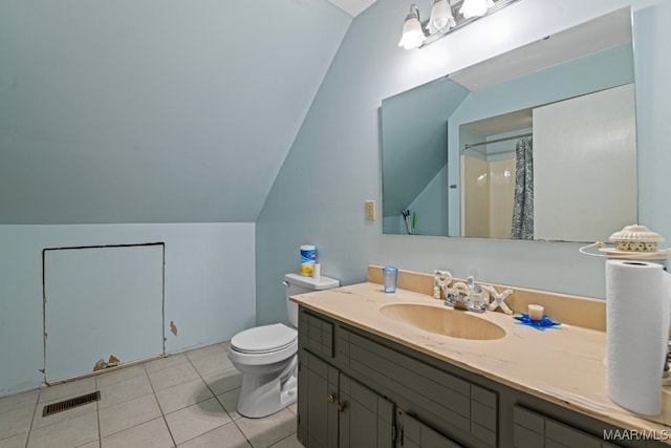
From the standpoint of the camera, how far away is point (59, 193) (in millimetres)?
2027

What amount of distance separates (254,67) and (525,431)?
2.13 meters

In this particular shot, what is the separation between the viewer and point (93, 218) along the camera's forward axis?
2.29m

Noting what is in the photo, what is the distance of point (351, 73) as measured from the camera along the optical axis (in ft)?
6.45

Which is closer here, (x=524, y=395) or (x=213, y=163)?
(x=524, y=395)

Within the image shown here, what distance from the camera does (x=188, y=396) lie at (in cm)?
205

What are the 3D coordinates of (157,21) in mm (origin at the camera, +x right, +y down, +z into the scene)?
(-896, -1020, 1557)

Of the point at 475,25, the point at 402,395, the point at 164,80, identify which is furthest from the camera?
the point at 164,80

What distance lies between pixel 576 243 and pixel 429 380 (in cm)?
71

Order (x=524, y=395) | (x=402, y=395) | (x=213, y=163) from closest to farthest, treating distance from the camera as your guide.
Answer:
(x=524, y=395)
(x=402, y=395)
(x=213, y=163)

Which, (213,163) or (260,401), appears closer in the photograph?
(260,401)

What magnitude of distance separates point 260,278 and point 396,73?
7.19 feet

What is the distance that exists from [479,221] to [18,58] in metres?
2.25

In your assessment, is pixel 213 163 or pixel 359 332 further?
pixel 213 163

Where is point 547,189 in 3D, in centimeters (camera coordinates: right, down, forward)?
(78, -13, 114)

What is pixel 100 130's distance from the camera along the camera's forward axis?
1.84 metres

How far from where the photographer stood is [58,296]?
7.26ft

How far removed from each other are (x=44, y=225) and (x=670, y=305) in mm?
3124

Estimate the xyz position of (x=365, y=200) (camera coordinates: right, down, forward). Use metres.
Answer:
(0.18, -0.14, 1.87)

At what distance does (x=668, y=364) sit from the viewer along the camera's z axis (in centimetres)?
71

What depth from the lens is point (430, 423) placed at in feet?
3.00

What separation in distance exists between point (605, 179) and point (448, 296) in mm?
679

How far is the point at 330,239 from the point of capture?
214 centimetres
